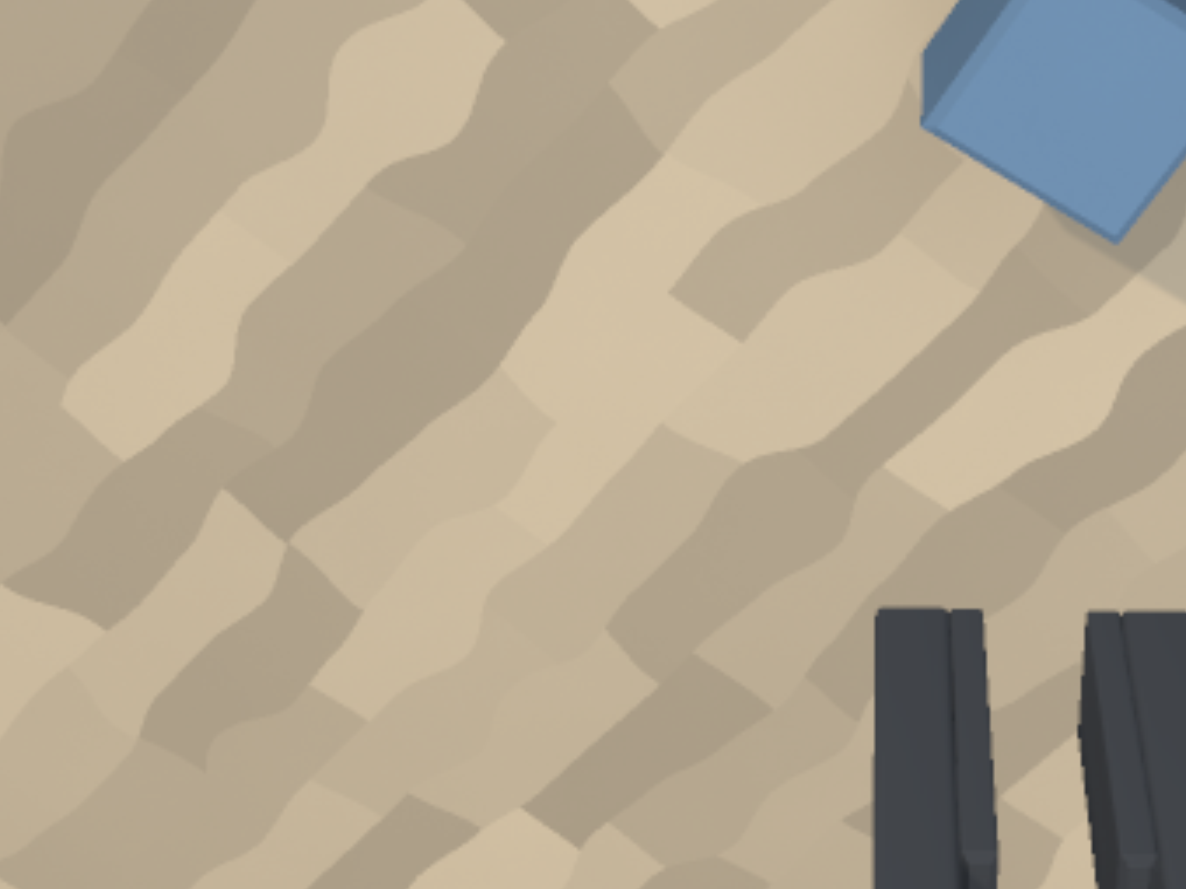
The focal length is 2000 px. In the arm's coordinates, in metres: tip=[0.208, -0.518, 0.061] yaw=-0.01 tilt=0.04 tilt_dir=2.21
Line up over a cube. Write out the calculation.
Cube: at (1082, 61)
Going straight down, the gripper lands at: (995, 101)
Gap right in the image ≈ 0.009 m
Gap up in the image ≈ 0.004 m
Image right, in the arm's axes = (cos(yaw), sin(yaw)) = (cos(-0.01), sin(-0.01)) = (1.000, -0.010)
Image up, in the arm's axes = (-sin(yaw), cos(yaw)) = (0.010, 1.000)
Move = gap right × image right + gap up × image up = 0.009 × (1.000, -0.010) + 0.004 × (0.010, 1.000) = (0.009, 0.004) m
Goal = tip + move = (0.208, -0.518) + (0.009, 0.004) = (0.217, -0.514) m
Distance to move = √(0.009² + 0.004²) = 0.010 m
Already lined up (within 0.02 m)? 0.010 < 0.02, so yes
